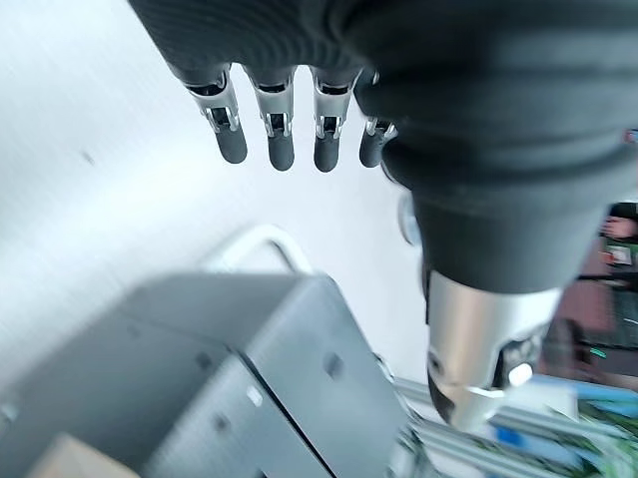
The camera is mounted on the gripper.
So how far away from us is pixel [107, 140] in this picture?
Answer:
About 53.1 centimeters.
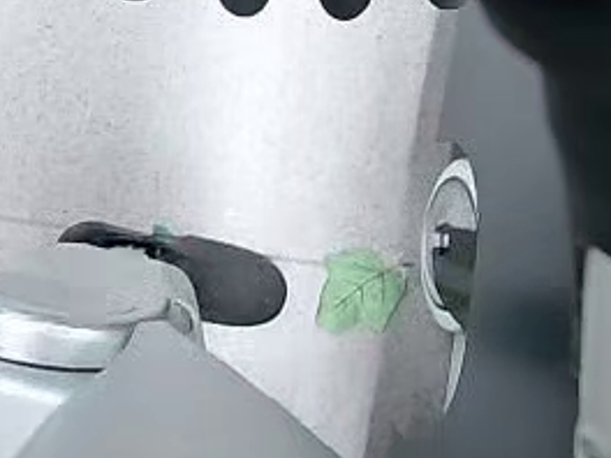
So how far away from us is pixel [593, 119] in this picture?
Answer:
About 7.4 centimeters.
